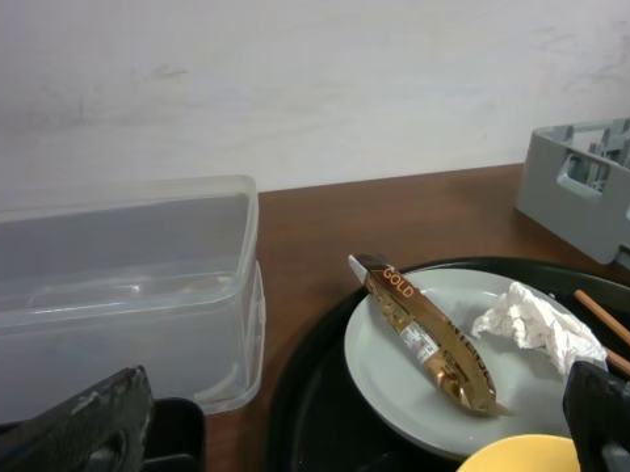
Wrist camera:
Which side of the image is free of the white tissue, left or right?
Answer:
left
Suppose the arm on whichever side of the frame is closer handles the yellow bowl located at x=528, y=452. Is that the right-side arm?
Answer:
yes
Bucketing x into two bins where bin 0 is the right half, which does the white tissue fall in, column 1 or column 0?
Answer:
column 0
